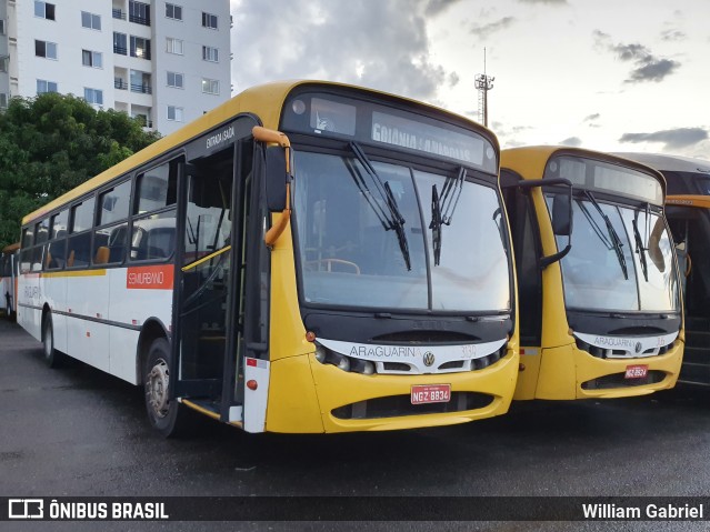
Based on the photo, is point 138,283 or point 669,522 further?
point 138,283

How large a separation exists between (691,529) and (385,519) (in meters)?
2.00

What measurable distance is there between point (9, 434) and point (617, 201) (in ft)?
22.0

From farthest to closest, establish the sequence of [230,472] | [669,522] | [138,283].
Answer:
[138,283], [230,472], [669,522]

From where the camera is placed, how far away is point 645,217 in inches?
303

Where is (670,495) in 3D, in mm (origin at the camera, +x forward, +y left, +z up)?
(5170, -2336, -1703)

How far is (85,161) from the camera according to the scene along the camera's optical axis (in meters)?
26.4

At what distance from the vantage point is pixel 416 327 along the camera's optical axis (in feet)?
17.1

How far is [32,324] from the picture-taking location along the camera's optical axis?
44.7 feet

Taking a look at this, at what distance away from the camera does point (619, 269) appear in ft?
23.6

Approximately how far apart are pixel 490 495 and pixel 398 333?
137cm

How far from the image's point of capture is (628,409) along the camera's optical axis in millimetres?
8654

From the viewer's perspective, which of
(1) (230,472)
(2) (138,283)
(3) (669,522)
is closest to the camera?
(3) (669,522)

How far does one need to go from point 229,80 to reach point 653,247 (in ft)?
157

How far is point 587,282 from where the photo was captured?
6.96 metres

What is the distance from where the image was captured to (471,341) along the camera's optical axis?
5585 mm

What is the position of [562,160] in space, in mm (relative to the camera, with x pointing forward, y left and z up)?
(7155, -2128, 1081)

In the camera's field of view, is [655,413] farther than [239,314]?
Yes

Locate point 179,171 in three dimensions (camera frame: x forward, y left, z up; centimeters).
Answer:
(626, 157, 85)

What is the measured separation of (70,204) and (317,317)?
7702 mm

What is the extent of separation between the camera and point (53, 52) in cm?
4498

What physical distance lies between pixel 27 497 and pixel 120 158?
2251cm

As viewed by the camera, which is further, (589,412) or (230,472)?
(589,412)
